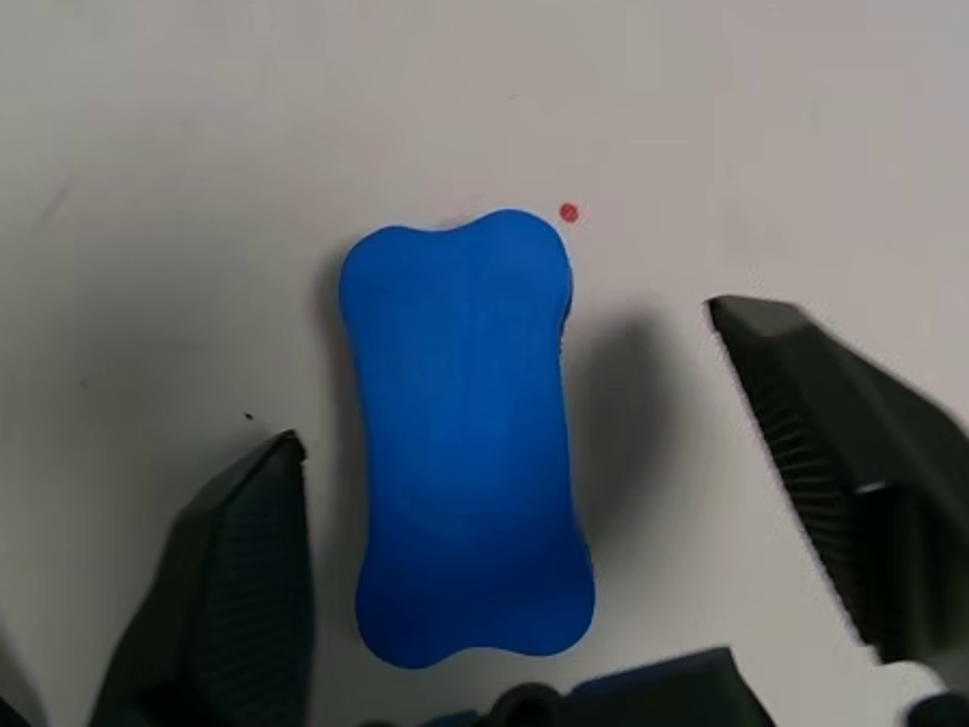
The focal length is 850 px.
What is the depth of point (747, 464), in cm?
17.0
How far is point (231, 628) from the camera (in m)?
0.09
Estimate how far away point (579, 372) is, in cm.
16.6
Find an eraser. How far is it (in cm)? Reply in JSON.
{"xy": [465, 436], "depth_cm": 14.7}
